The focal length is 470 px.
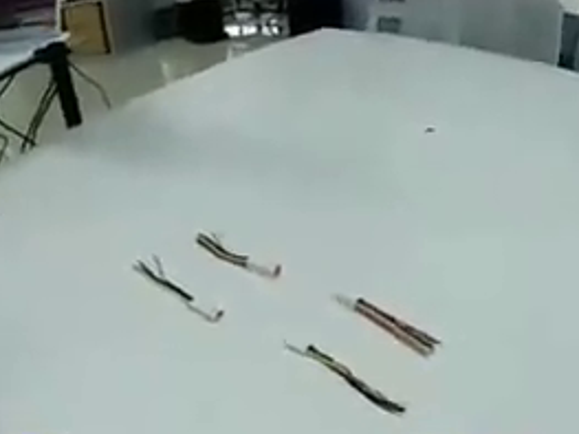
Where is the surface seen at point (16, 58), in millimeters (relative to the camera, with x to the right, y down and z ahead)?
(-383, -237, 558)

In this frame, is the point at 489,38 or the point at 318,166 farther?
the point at 489,38

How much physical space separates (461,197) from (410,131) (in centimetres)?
17.2

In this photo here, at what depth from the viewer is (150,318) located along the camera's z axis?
0.326 m

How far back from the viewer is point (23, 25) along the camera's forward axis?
0.634 meters

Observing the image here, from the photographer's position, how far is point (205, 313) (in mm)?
329

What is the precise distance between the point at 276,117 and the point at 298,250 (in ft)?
1.028

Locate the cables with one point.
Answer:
(348, 377)

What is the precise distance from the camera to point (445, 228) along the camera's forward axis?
413 millimetres

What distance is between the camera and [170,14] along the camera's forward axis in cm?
498.6

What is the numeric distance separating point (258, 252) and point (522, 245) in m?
0.239

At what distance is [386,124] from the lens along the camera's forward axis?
622 millimetres

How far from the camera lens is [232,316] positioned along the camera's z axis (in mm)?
327

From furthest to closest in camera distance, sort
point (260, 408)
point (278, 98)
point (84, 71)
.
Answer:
1. point (84, 71)
2. point (278, 98)
3. point (260, 408)

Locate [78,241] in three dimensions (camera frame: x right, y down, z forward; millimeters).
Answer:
(-201, 22, 413)

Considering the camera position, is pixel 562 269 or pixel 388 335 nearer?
pixel 388 335

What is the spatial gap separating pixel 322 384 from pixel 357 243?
0.493 ft

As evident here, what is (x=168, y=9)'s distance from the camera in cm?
495.3
